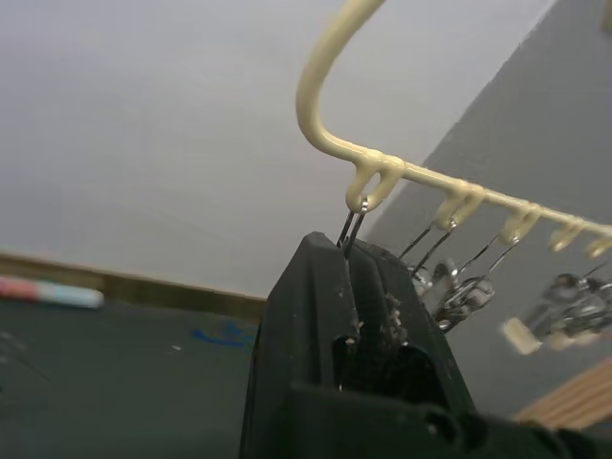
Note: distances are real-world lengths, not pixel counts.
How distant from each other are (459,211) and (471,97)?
0.937 m

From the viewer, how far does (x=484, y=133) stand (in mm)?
896

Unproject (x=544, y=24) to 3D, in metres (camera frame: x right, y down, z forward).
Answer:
(0.504, -0.430, 0.785)

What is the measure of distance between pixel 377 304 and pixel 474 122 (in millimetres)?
971

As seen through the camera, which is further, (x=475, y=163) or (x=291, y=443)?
(x=475, y=163)

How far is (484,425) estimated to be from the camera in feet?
0.175

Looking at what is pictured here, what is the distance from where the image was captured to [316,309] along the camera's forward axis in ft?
0.212

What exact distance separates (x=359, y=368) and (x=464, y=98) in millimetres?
1015

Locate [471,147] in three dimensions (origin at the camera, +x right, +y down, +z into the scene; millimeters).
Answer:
(410, -199, 925)

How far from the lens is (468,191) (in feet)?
0.436

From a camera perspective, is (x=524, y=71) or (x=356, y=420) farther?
(x=524, y=71)

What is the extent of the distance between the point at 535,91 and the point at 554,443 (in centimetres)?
94.1

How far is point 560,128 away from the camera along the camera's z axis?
774 millimetres

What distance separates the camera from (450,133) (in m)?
0.968

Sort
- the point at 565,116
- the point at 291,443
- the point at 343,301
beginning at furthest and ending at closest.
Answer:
1. the point at 565,116
2. the point at 343,301
3. the point at 291,443

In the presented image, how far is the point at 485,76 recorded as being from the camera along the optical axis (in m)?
0.918

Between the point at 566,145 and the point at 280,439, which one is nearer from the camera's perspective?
the point at 280,439

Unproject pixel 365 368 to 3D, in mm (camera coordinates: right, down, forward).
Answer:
(11, 24, 66)

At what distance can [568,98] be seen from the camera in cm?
76.0

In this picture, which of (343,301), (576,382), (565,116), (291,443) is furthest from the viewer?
(565,116)

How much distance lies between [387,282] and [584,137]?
2.877ft

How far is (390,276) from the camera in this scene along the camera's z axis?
0.078 meters
